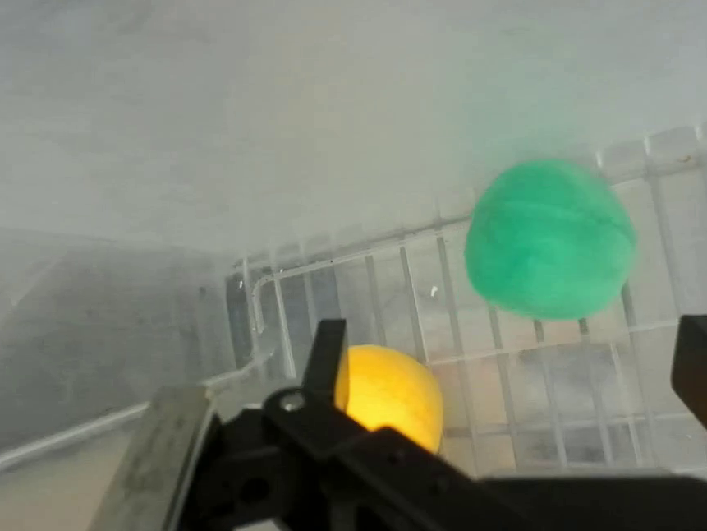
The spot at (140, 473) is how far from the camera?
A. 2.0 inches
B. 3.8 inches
B
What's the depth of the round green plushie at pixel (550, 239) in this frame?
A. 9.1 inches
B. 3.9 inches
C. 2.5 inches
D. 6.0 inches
A
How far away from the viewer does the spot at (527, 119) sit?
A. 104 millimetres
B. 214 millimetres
B
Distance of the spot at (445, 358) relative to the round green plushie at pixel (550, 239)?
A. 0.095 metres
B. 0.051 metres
A
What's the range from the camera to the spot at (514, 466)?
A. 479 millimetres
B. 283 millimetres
B
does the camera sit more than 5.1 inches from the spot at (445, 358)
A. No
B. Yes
B
